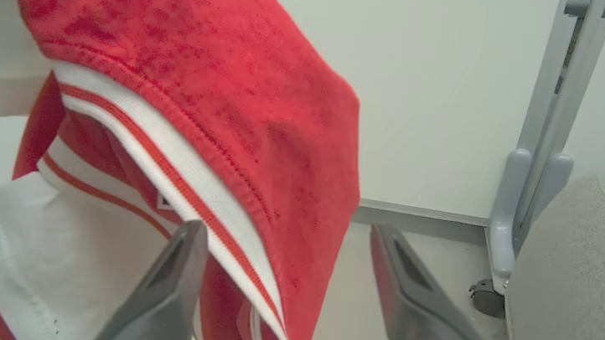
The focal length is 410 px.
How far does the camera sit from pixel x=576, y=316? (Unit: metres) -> 0.385 m
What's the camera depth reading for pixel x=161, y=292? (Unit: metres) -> 0.081 m
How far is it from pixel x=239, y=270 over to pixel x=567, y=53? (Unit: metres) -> 0.771 m
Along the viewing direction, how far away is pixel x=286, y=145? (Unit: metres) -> 0.139 m
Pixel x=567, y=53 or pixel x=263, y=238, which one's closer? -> pixel x=263, y=238
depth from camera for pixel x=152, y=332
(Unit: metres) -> 0.073 m
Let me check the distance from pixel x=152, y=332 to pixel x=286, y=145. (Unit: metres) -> 0.080 m
